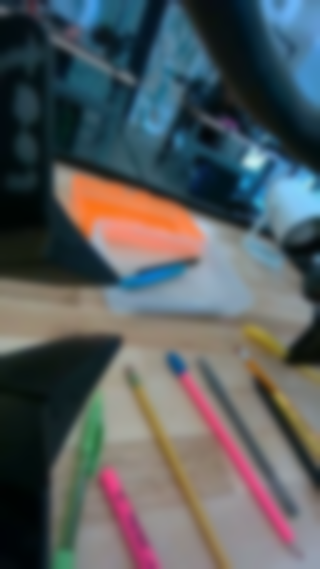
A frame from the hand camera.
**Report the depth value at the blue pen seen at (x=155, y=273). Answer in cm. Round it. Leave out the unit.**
37

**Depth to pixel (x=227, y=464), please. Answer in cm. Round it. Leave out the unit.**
24

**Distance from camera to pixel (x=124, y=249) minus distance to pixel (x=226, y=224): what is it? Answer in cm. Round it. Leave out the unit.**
-31

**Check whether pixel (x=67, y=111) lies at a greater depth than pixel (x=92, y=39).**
no

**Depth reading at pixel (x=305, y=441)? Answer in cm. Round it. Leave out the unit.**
30

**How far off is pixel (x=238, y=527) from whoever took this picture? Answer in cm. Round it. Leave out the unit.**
21

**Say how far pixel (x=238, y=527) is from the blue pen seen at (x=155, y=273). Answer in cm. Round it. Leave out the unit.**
26

